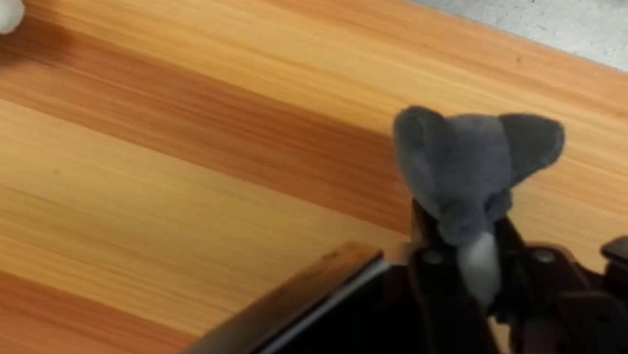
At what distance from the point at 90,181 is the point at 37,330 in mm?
61

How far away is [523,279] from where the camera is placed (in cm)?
11.7

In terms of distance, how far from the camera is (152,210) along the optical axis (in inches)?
8.18

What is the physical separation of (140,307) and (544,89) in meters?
0.166

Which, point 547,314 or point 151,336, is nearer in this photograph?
point 547,314

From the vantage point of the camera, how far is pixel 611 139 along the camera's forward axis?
0.179 metres

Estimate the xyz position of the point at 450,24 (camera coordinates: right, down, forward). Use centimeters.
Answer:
(4.7, -5.3, 18.5)

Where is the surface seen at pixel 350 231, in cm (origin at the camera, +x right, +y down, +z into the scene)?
(1.3, 2.0, 19.7)

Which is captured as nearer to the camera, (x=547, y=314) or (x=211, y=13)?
(x=547, y=314)

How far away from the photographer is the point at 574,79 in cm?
18.0

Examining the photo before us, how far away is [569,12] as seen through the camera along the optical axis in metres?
0.736

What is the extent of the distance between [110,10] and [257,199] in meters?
0.085

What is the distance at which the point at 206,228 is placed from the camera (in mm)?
206

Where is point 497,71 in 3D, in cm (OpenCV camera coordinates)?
(6.3, -3.7, 18.4)

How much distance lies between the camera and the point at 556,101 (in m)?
0.182

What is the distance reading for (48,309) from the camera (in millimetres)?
217

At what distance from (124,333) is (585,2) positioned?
0.749 meters

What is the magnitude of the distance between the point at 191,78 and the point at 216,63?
11 mm

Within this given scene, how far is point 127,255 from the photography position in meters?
0.211

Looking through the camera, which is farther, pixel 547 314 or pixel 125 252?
pixel 125 252

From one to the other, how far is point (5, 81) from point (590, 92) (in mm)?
208
